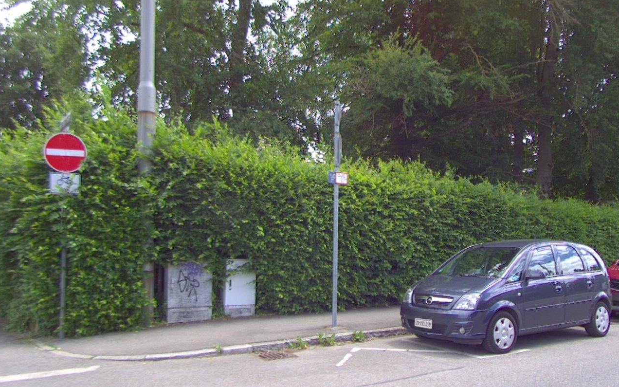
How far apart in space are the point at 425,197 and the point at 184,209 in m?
5.50

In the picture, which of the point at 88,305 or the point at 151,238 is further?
the point at 151,238

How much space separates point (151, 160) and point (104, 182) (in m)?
0.84

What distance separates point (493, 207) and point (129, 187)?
28.6ft

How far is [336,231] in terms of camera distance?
9668 mm

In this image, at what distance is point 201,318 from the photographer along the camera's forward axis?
8.22 metres

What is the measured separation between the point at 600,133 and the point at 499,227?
9237 mm

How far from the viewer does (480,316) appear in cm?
652

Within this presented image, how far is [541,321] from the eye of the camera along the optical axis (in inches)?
284

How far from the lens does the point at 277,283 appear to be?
9.00 metres

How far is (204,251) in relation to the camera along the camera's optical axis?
27.8 ft

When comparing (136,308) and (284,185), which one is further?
(284,185)

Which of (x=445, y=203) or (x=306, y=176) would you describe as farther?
(x=445, y=203)

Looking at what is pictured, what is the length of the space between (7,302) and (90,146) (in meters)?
2.76

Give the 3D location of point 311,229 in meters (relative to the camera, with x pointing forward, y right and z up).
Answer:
(9.41, 0.04, -0.68)

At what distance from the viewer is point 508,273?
7.01 metres

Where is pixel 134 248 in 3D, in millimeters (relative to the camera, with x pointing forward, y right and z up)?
(8002, -2910, -885)

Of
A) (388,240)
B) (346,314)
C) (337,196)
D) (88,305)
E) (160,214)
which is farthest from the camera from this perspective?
(388,240)

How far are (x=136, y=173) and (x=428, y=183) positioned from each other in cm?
655

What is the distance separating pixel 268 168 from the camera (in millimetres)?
9211

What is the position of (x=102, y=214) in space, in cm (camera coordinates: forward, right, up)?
(779, -333, -34)

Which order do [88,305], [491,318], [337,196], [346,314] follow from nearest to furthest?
[491,318] → [88,305] → [346,314] → [337,196]

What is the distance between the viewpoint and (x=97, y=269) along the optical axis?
761cm
